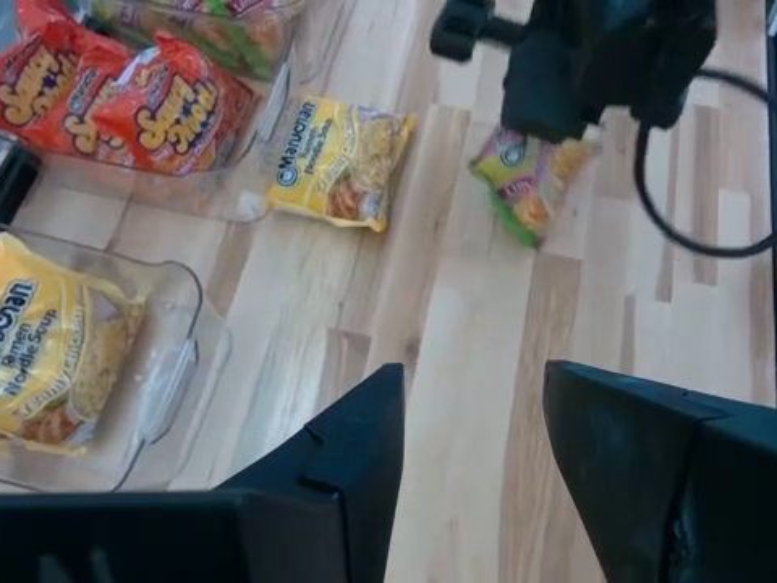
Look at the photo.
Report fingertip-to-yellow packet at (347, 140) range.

approx. 422 mm

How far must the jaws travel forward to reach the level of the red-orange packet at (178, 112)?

approx. 370 mm

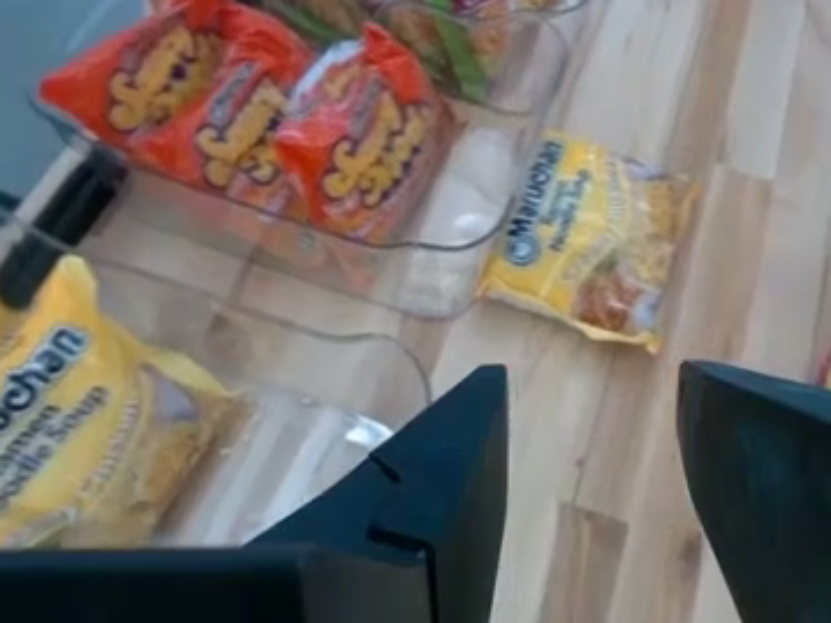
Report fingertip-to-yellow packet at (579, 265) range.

approx. 334 mm

